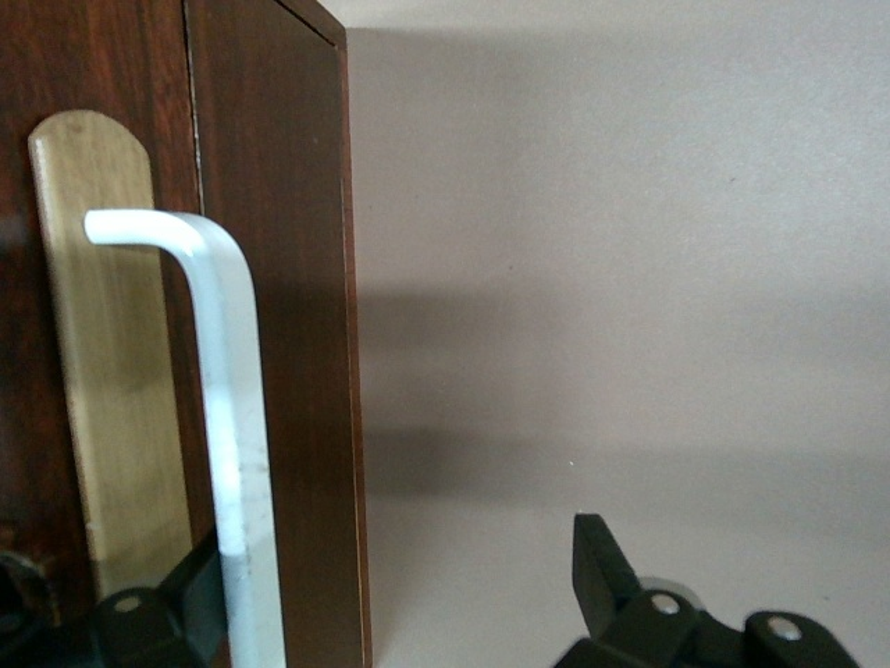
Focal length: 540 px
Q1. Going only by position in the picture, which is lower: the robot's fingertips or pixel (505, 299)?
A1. The robot's fingertips.

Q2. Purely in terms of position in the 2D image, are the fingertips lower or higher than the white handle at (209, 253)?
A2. Lower.

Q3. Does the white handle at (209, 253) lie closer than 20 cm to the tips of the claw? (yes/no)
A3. Yes.

